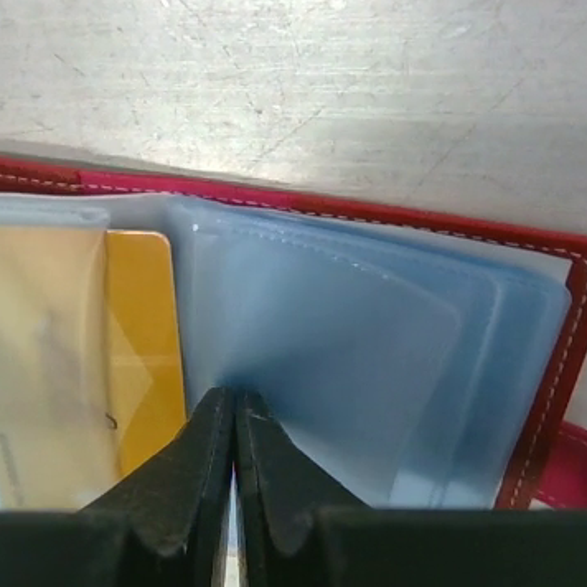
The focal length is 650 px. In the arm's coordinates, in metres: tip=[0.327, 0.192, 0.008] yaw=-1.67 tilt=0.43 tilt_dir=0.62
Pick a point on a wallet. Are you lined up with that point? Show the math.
Wallet: pixel (411, 340)
Going straight down, the gripper lands at: (239, 388)
Error right in the picture ≈ 0.037 m
Error up in the picture ≈ 0.026 m
Picture right, in the arm's axes = (cos(yaw), sin(yaw)) = (cos(-1.67), sin(-1.67)) = (-0.099, -0.995)
Picture up, in the arm's axes = (-sin(yaw), cos(yaw)) = (0.995, -0.099)
Move = error right * picture right + error up * picture up = 0.037 * (-0.099, -0.995) + 0.026 * (0.995, -0.099) = (0.022, -0.039) m
New position = tip + move = (0.327, 0.192) + (0.022, -0.039) = (0.349, 0.153) m
Distance to move = sqrt(0.022^2 + (-0.039)^2) = 0.045 m
Lined up (within 0.02 m)? 0.045 >= 0.02, so no
